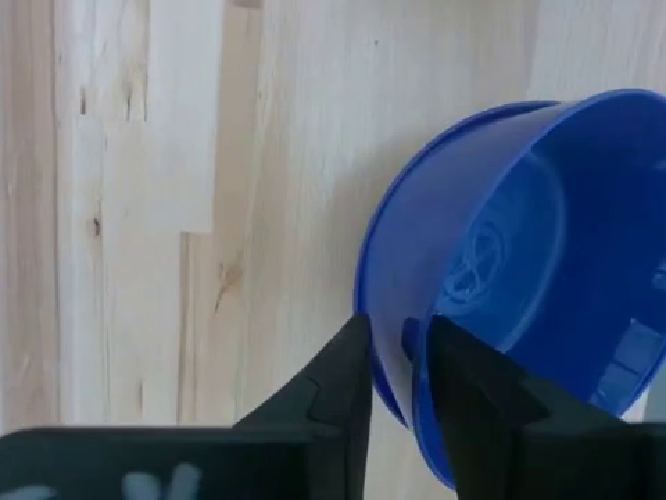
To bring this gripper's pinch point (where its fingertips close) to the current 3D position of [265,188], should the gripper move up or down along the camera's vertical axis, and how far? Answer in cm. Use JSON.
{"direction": "up", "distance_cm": 6.1}

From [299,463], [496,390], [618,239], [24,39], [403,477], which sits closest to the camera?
[299,463]

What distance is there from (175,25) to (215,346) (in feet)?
0.695

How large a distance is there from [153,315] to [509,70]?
1.006 ft

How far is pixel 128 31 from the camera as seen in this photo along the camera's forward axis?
0.933 ft

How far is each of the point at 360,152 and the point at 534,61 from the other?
148 millimetres

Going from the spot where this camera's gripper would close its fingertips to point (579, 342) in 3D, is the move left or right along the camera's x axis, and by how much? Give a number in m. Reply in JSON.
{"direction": "right", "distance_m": 0.072}

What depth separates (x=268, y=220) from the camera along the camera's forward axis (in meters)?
0.313

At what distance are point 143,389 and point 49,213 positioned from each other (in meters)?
0.132

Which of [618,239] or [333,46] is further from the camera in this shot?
[333,46]

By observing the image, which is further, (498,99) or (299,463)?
(498,99)

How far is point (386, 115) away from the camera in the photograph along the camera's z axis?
315 mm

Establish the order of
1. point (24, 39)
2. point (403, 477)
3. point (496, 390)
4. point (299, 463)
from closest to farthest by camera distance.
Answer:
point (299, 463), point (496, 390), point (24, 39), point (403, 477)

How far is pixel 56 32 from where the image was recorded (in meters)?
0.279

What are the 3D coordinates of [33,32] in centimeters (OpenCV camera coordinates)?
(-17.9, -13.0, 27.7)

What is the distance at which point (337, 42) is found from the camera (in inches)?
11.93

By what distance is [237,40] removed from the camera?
0.965 feet

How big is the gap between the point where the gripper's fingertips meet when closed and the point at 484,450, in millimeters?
41

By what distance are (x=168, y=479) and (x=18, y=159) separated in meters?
0.315

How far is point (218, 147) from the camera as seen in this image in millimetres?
302

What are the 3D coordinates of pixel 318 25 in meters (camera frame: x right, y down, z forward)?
(-0.009, -0.149, 0.300)

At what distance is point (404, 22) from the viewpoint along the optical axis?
307 millimetres

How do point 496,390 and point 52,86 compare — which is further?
point 52,86

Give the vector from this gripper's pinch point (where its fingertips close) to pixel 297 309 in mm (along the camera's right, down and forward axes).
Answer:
(-41, 23, 217)

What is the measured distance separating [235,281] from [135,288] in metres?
0.065

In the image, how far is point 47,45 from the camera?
11.00 inches

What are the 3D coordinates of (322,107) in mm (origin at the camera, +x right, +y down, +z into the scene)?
(-7, -97, 308)
